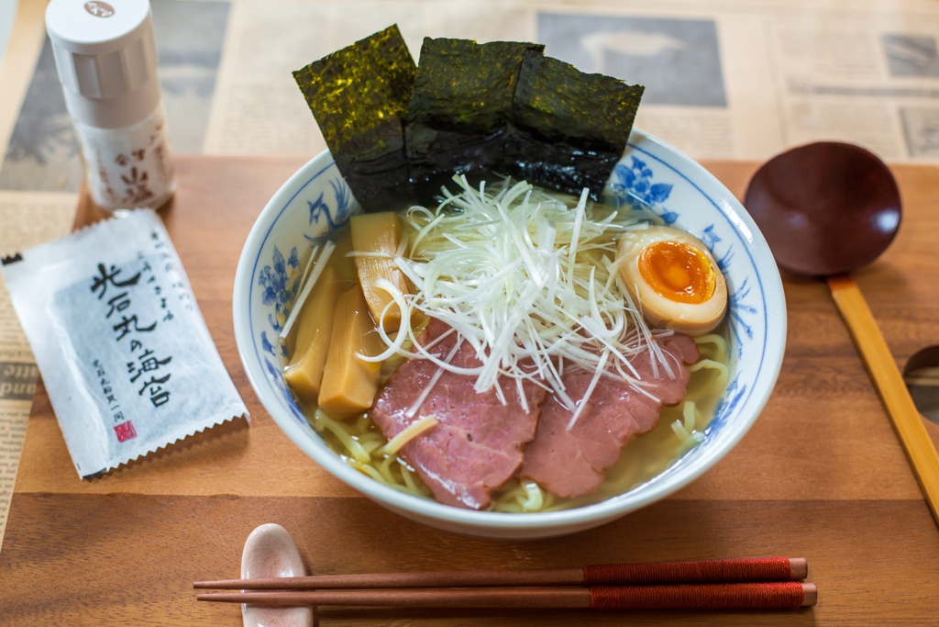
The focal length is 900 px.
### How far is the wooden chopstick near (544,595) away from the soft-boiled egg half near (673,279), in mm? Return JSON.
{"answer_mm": 131}

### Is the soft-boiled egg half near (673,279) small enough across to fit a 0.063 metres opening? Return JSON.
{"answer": true}

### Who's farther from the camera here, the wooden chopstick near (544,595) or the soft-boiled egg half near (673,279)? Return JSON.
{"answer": "soft-boiled egg half"}

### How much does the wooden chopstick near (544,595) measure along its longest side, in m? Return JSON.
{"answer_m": 0.210}

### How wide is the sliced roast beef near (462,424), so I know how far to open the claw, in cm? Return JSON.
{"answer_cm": 5.5}

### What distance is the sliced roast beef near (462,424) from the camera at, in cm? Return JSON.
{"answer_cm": 32.3}

